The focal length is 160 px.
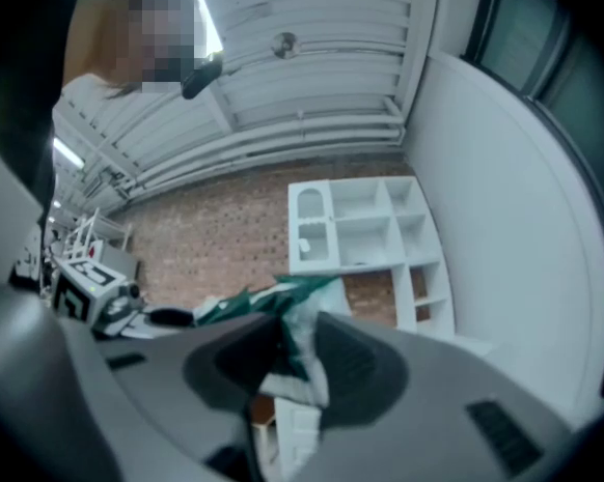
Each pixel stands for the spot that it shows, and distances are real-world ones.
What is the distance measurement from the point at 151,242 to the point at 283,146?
2040mm

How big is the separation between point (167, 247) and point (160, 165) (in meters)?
1.00

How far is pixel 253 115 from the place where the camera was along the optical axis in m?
1.40

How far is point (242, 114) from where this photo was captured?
1363 mm

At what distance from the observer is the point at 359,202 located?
4.168ft

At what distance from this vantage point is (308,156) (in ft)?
5.30

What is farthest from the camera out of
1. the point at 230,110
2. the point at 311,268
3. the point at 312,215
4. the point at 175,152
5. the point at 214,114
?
the point at 175,152

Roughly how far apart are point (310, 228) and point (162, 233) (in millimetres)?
1883

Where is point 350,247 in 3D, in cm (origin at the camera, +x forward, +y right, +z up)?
(117.0, 36.9, -4.8)

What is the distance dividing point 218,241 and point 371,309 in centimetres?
146.3

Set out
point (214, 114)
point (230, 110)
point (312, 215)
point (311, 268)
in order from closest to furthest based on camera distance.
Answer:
point (311, 268)
point (312, 215)
point (214, 114)
point (230, 110)

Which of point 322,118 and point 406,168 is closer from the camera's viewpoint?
point 322,118

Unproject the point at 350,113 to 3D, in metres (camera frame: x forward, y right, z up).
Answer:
(1.423, 0.549, 1.420)

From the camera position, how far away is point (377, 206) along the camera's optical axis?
1.18 m

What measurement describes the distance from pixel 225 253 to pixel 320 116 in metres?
1.76

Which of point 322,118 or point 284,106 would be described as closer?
point 322,118

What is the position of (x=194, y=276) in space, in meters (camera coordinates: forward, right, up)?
(1.320, -1.042, -0.347)

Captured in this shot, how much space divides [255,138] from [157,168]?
4.250ft

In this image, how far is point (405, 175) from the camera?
4.603ft

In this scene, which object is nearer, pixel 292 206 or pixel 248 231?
pixel 292 206

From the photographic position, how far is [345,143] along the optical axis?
1.42m

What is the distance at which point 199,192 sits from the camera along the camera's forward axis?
1.68 m

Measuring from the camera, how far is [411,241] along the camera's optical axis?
1.12 metres
